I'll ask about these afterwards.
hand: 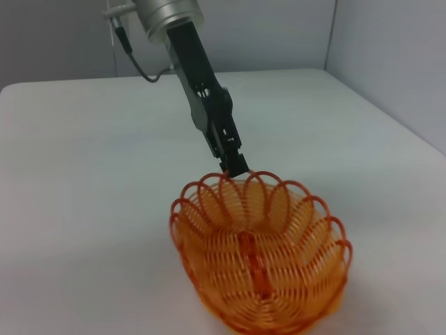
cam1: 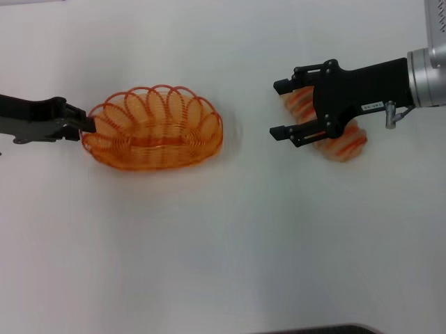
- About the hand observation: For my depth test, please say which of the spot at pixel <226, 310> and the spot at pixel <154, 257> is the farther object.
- The spot at pixel <154, 257>.
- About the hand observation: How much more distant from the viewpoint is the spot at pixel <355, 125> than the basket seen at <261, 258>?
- 10.2 inches.
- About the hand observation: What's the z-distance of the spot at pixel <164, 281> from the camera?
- 13.8 inches.
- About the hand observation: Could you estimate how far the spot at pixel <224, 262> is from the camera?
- 14.4 inches.
